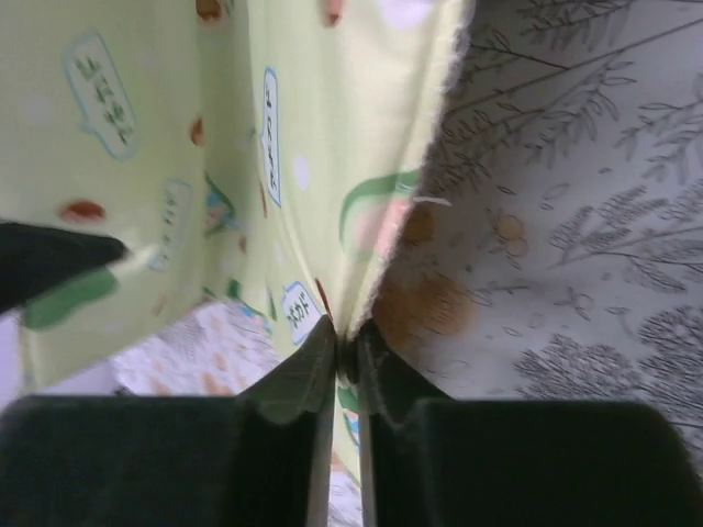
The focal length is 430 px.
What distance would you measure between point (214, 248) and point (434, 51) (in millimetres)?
207

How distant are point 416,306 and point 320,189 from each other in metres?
0.087

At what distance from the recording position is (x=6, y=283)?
0.188m

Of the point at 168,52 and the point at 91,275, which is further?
the point at 91,275

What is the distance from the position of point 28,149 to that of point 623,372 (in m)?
0.231

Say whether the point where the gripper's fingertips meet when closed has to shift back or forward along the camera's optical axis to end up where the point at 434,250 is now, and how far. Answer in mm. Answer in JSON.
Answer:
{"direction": "forward", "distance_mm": 41}

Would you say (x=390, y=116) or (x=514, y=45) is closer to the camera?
(x=390, y=116)

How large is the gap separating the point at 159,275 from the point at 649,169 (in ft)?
0.763

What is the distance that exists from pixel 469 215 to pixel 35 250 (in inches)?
7.33

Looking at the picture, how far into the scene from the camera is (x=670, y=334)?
0.134 meters

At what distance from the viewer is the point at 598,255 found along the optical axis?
0.142 m

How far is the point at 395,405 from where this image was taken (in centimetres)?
7.4

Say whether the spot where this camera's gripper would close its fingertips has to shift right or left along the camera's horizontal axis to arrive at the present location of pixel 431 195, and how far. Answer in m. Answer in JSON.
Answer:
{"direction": "right", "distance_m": 0.035}

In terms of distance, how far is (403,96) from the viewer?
11.0cm

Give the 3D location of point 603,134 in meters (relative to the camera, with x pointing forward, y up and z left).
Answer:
(0.131, 0.041, -0.077)

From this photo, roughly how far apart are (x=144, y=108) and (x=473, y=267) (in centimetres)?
15.9

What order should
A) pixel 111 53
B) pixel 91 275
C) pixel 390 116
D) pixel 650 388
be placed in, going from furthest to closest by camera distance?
pixel 91 275 > pixel 111 53 > pixel 650 388 > pixel 390 116

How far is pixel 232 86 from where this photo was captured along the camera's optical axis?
0.216 metres

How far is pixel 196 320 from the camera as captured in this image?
420 mm

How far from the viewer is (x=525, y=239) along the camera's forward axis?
15.9 cm

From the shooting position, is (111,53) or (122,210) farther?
(122,210)

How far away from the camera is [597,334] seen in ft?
0.492

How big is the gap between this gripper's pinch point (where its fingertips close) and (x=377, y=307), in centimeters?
8.0

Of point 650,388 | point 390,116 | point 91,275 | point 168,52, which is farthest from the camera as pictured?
point 91,275

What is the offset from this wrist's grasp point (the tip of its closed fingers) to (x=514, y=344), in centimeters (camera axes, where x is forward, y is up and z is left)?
(2.5, -1.2, -6.7)

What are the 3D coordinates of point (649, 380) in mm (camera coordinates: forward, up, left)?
(142, -37, -99)

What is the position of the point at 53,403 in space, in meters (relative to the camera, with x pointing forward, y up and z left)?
(0.034, -0.011, 0.024)
